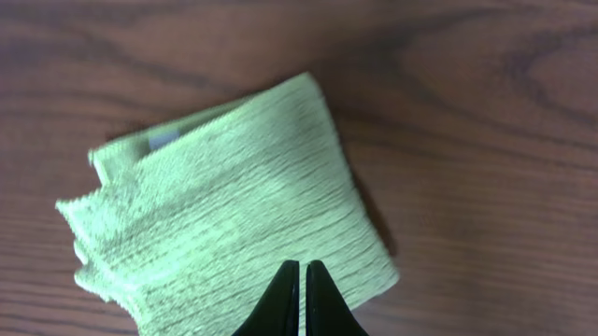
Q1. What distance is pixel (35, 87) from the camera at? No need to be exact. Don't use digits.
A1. Two hundred eight millimetres.

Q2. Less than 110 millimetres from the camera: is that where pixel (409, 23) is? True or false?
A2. False.

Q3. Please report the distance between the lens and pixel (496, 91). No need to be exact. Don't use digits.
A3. One hundred ninety millimetres.

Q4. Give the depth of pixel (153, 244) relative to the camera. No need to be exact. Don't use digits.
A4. One hundred ninety-one millimetres.

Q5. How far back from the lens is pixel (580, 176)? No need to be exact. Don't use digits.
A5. One hundred eighty-nine millimetres.

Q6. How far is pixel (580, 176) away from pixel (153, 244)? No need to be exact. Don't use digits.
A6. Two hundred seventy-two millimetres.

